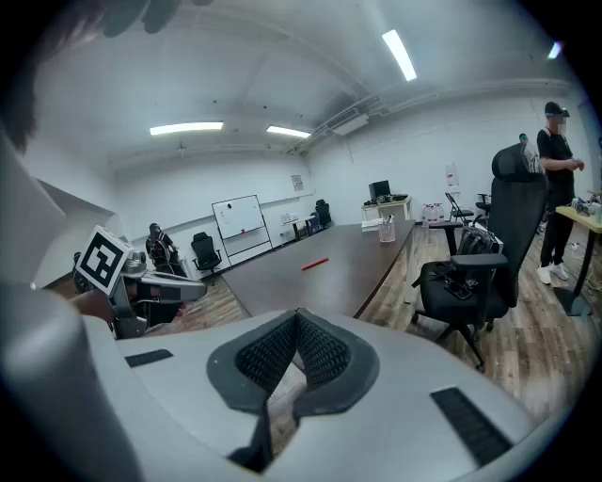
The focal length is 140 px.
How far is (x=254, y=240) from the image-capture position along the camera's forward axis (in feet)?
12.524

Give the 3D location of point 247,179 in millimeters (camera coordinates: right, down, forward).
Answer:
(-1474, -1684, 3746)

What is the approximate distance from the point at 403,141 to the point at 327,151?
2.390 metres

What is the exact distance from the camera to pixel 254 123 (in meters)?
2.796

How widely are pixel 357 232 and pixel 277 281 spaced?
707 mm

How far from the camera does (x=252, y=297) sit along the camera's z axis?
1.587ft

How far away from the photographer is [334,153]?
165.63 inches

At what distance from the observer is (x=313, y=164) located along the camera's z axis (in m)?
4.923

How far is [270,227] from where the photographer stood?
423.3 cm

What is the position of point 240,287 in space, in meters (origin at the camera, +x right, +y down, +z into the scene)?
(-0.266, 0.220, 0.591)

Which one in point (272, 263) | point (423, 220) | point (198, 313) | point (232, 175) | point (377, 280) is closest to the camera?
point (377, 280)

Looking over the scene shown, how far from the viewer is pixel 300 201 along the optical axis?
194.78 inches

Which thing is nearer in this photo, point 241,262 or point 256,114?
point 256,114

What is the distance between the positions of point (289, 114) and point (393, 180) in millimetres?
3150

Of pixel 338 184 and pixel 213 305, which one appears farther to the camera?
pixel 338 184

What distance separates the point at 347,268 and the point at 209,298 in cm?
255.6

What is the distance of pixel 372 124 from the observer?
3026mm

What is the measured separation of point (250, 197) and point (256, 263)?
3.163 meters

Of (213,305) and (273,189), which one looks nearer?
(213,305)

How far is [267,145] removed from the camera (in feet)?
11.972

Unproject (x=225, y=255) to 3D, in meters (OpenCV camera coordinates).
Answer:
(-1.891, 0.436, 3.362)

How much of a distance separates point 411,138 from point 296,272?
13.815ft

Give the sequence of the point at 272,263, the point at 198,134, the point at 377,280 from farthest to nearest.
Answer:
the point at 198,134, the point at 272,263, the point at 377,280
